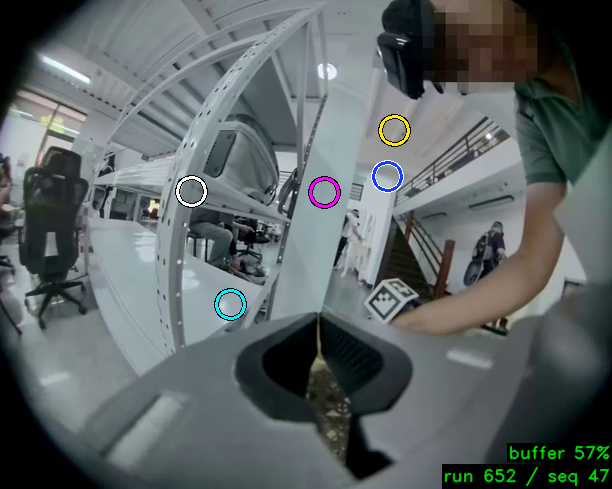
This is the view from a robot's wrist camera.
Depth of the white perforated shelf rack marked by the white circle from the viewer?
It's about 0.6 feet away.
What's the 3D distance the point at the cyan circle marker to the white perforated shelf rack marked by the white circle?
My estimate is 1.8 feet.
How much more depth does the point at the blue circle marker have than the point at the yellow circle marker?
Estimated 4.4 feet.
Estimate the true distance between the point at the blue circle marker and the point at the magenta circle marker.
Estimated: 22.8 feet.
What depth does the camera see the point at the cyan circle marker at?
Depth: 1.8 feet.
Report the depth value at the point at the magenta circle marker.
The depth is 1.9 feet.
